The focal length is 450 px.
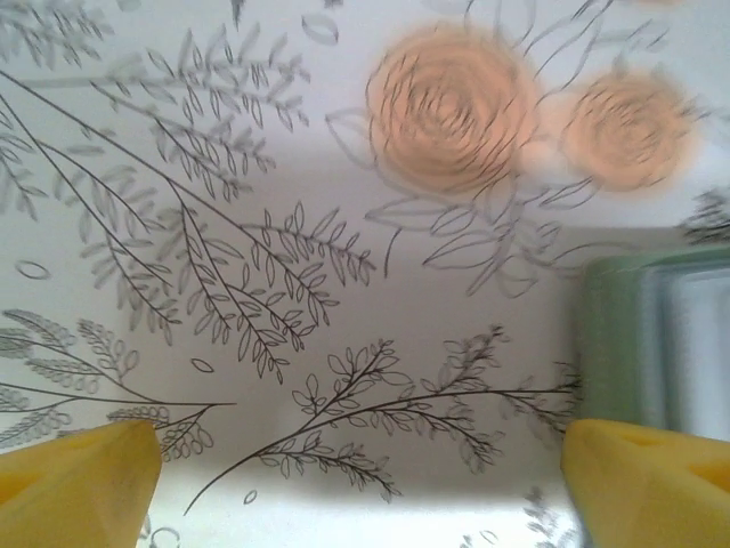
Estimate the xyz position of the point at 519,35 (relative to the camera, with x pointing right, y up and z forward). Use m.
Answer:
(0.035, 0.056, 0.103)

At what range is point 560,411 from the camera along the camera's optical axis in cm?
10.5

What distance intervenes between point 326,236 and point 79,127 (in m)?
0.065

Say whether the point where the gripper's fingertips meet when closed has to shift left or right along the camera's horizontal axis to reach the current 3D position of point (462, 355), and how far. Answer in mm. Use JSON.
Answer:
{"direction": "right", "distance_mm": 20}

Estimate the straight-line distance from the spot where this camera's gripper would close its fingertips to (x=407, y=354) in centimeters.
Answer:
2.1

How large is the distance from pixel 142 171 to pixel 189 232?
0.061 ft

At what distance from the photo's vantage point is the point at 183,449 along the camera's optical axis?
0.351 feet

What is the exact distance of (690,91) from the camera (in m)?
0.102

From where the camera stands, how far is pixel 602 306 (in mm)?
104

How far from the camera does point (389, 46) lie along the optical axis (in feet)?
0.340

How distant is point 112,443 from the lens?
0.240ft

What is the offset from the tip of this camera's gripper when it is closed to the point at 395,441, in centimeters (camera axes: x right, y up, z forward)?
(0.4, -0.5, 1.2)

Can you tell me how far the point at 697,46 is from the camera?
102 millimetres

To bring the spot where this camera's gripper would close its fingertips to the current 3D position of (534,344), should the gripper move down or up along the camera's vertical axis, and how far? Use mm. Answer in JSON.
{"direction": "up", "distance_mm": 18}

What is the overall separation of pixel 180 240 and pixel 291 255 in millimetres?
27

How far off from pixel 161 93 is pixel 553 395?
0.387 ft

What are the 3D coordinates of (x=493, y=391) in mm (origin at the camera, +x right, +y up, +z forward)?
(29, -27, 105)

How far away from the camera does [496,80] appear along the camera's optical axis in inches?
4.07

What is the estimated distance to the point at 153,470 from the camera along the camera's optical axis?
0.289 ft

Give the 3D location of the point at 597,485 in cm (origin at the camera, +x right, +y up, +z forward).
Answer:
(4.5, -4.2, 8.7)

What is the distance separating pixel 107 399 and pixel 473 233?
97mm
